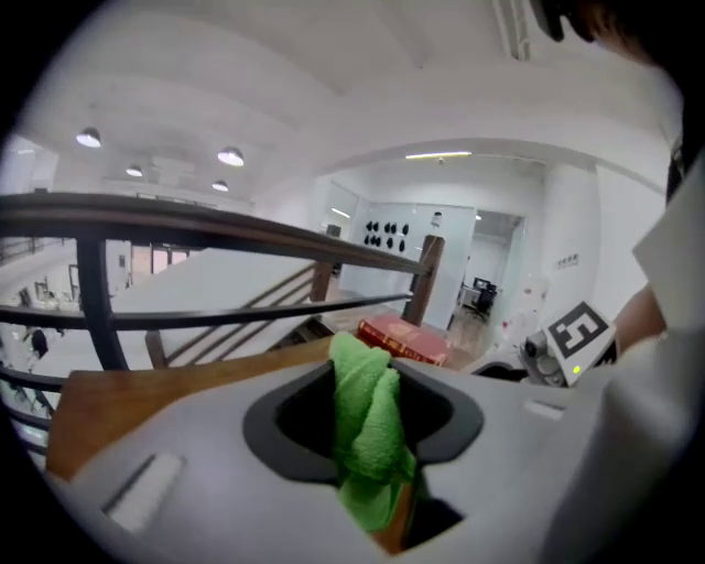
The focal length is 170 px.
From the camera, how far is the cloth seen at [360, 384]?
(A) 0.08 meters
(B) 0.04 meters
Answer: A
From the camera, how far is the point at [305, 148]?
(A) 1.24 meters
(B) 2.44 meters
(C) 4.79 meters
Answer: B
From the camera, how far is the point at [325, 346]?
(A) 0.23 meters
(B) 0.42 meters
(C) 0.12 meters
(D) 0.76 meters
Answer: B
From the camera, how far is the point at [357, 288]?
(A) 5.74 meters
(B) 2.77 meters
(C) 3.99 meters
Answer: C
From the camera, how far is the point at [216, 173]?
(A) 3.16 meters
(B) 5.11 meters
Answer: A
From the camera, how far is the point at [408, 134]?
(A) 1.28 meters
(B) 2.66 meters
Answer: A
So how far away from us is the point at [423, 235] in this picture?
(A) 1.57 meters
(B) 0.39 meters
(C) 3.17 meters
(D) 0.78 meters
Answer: C
